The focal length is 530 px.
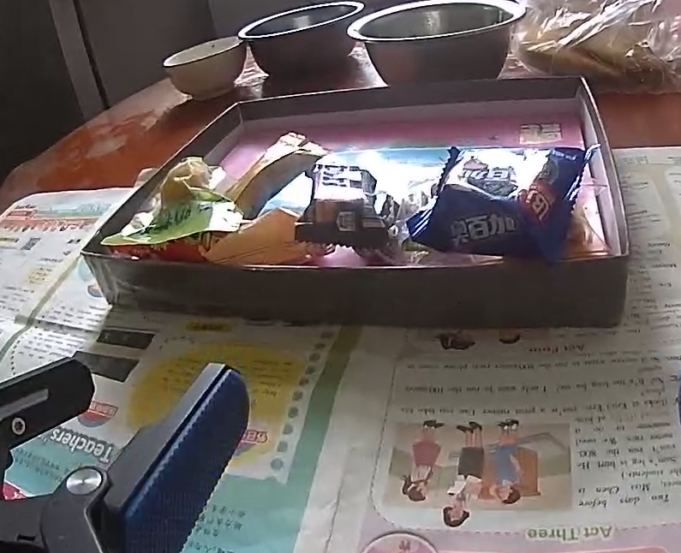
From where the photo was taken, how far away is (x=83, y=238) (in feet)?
1.322

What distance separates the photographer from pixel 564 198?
0.673ft

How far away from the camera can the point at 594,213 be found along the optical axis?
0.263 m

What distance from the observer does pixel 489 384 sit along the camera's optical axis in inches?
8.24

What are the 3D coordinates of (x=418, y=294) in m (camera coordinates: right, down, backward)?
(0.034, 0.008, -0.231)

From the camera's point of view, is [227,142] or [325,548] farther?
[227,142]

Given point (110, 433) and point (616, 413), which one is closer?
point (616, 413)

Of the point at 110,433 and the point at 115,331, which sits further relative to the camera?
the point at 115,331

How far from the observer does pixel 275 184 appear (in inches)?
12.56

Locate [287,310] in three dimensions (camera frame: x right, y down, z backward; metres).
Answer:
(-0.027, 0.017, -0.266)

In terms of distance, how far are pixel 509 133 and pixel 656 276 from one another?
0.172 m

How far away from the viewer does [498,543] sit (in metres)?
0.158

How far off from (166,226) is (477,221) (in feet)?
0.545

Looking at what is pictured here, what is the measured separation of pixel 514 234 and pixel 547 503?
0.354 ft

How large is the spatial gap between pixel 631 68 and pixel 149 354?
442 mm

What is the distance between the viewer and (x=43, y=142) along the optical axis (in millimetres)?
1037

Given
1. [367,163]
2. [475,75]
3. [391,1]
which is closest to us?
[367,163]

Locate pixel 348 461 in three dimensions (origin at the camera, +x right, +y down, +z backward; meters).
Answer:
(0.000, 0.073, -0.200)

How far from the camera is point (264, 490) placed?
0.198 m

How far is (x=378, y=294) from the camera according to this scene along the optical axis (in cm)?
23.8

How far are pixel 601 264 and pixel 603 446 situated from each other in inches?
2.92

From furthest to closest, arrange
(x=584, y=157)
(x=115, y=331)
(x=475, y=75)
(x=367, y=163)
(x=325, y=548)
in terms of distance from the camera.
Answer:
(x=475, y=75) > (x=367, y=163) > (x=115, y=331) > (x=584, y=157) > (x=325, y=548)

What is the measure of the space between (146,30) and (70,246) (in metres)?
0.955
